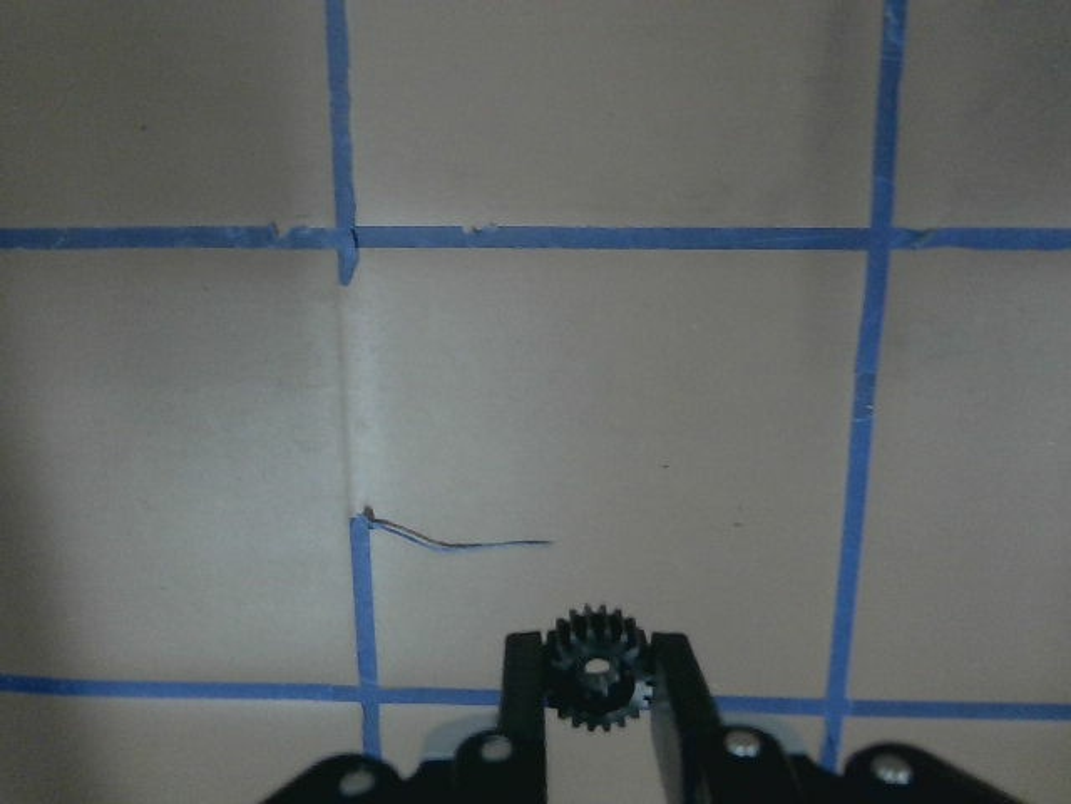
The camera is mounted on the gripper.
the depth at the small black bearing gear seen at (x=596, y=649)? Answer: 14.7 centimetres.
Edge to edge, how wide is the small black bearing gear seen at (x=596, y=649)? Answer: 1.8 centimetres.
